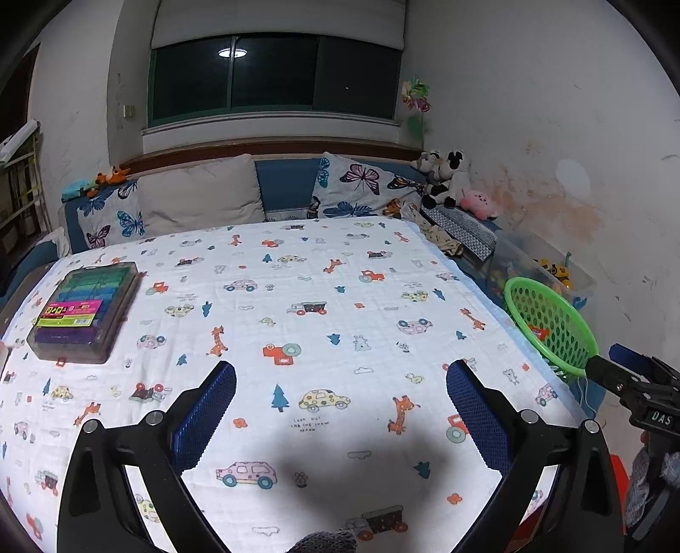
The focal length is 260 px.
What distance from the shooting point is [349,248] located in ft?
1.714

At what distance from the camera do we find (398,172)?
4.465 feet

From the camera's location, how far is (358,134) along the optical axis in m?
1.812

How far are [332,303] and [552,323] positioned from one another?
528 mm

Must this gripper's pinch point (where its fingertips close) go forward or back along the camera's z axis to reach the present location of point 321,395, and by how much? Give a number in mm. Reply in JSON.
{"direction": "forward", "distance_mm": 128}

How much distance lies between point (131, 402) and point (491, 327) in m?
0.504

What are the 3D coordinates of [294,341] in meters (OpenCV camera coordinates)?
(-0.055, 0.064, 0.315)

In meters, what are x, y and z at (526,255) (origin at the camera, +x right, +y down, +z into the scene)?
(0.665, -0.119, 0.749)

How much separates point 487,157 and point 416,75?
1018 mm

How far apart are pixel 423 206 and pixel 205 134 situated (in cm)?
158.3

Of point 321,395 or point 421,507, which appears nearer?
point 421,507

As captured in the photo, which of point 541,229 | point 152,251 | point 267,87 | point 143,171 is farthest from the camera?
point 267,87

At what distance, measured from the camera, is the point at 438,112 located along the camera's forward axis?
4.538ft

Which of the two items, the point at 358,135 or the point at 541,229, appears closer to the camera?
the point at 541,229

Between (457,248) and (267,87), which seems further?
(267,87)

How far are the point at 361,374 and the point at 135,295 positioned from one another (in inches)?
15.37

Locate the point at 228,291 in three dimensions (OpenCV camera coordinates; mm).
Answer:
(-171, 3, 382)

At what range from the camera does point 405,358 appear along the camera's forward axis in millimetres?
307

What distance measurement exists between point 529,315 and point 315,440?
56.4 cm

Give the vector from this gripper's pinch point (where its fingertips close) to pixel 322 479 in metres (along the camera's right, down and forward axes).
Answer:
(-0.014, 0.130, 0.054)

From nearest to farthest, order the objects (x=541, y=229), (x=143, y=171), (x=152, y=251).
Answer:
(x=152, y=251), (x=541, y=229), (x=143, y=171)

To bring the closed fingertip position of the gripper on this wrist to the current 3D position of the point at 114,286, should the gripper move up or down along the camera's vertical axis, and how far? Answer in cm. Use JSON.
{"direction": "up", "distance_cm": 4.0}

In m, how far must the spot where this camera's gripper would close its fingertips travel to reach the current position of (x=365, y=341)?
0.199

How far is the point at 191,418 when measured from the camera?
6.6cm

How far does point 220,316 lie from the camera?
1.103 feet

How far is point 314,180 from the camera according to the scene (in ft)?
4.052

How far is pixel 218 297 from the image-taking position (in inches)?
14.51
